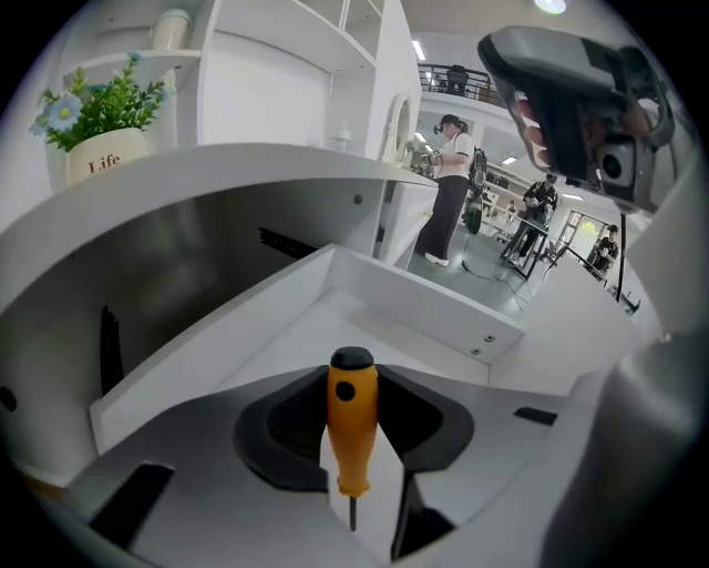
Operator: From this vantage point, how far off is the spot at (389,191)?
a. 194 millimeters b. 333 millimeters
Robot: a. 194 millimeters
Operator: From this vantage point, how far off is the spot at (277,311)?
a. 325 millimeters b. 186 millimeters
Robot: b. 186 millimeters
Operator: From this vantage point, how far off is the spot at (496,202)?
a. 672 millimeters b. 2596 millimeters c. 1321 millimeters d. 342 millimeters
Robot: b. 2596 millimeters
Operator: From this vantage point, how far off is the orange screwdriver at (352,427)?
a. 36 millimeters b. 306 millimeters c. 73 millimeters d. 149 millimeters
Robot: c. 73 millimeters
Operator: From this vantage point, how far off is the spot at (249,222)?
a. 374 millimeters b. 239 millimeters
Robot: a. 374 millimeters
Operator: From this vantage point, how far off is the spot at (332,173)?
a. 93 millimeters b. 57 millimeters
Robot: a. 93 millimeters
